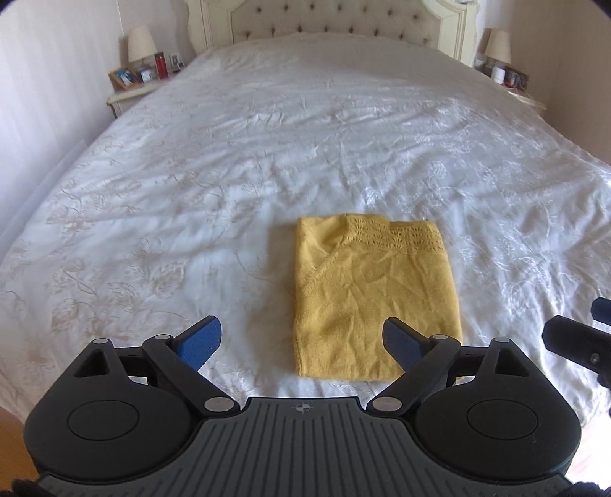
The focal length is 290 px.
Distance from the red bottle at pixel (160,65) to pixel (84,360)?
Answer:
1803 mm
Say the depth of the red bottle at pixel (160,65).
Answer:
1238 mm
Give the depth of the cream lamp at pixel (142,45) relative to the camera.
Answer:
1170 mm
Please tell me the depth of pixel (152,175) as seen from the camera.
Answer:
528 mm
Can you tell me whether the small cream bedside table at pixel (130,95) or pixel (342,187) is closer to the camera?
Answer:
pixel (342,187)
